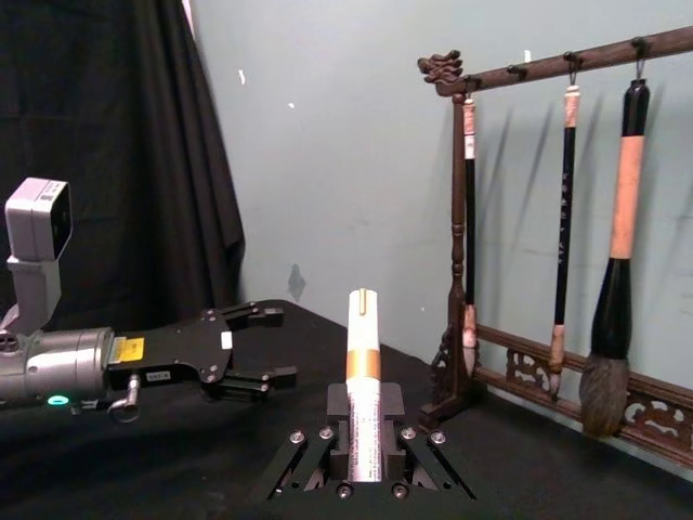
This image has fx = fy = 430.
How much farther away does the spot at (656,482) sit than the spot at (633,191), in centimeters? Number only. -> 6.9
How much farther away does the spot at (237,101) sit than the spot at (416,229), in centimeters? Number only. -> 33.2
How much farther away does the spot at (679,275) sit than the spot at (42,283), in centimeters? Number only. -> 5.0
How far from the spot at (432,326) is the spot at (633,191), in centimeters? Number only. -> 31.8
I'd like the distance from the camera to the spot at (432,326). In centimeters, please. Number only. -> 55.7
